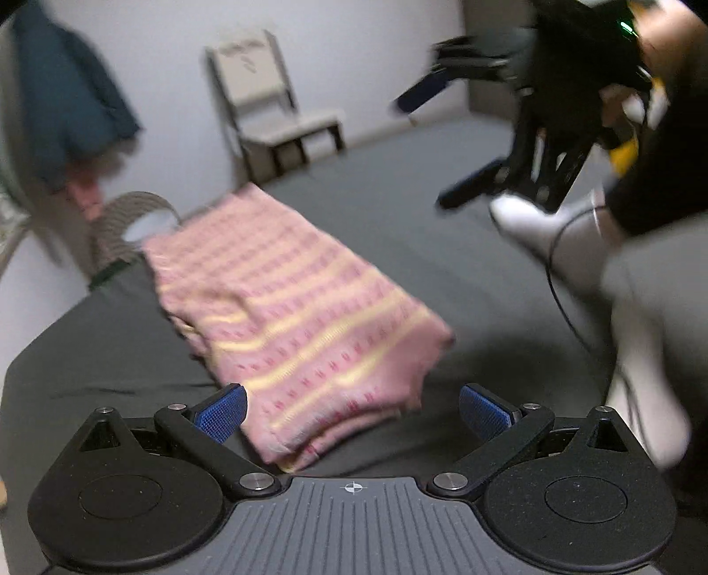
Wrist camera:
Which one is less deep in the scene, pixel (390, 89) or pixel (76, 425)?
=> pixel (76, 425)
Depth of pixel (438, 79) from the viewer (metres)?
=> 0.185 metres
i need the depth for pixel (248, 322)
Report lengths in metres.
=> 0.392 metres
